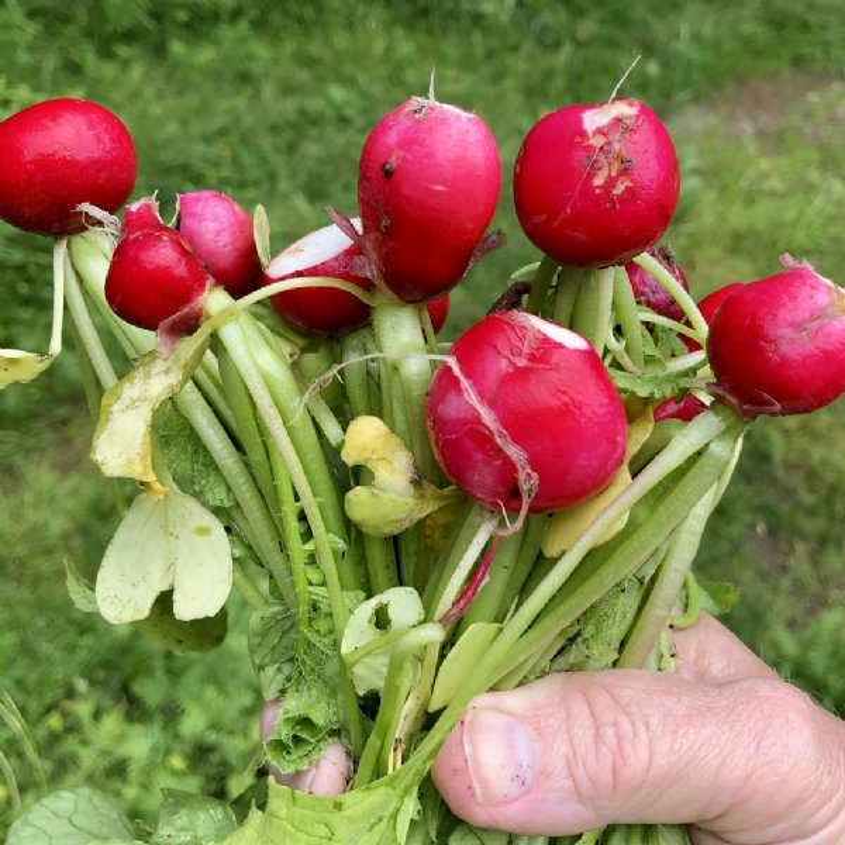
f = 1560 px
The estimated width of the scarlet globe radish at (526, 414) is 3 cm.
In real life, the red radish at (426, 196) is about 4 cm long.
The estimated depth of the scarlet globe radish at (526, 414) from the camera is 27 cm.
Judging by eye, the red radish at (426, 196) is 27 cm from the camera.
The green stem at (572, 559) appears at a camera distance of 29 cm.
